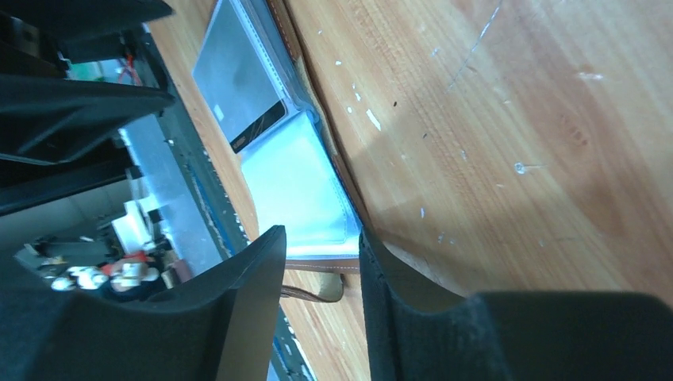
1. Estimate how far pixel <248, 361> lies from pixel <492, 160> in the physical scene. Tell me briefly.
Around 0.083 m.
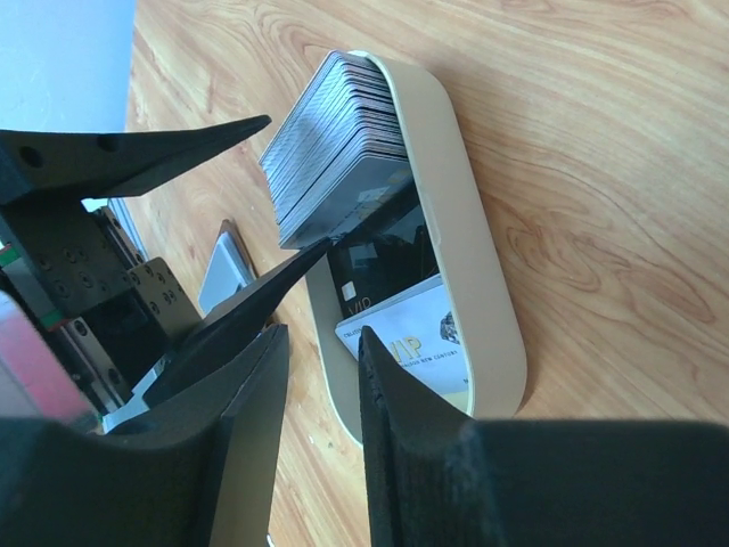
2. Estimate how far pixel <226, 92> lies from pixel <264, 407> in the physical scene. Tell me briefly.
Around 0.404 m.
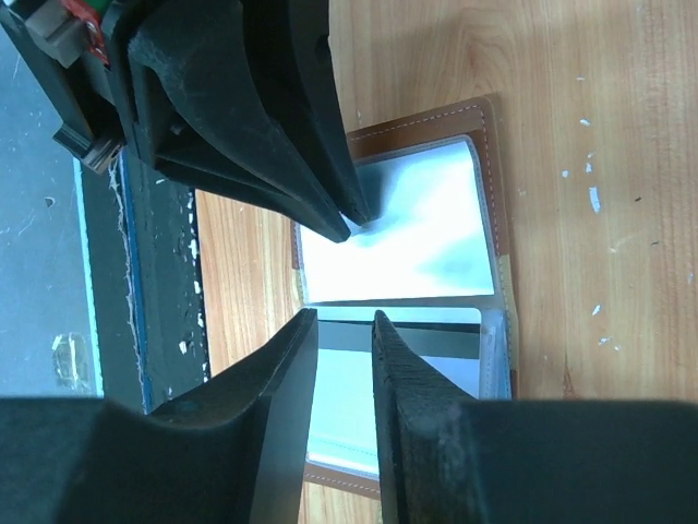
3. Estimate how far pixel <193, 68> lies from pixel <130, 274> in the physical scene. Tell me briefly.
Around 0.257 m.
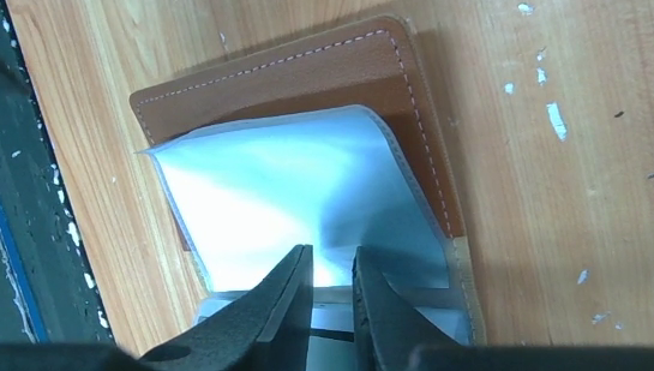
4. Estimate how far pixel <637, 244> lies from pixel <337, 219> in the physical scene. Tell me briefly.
Around 0.074 m.
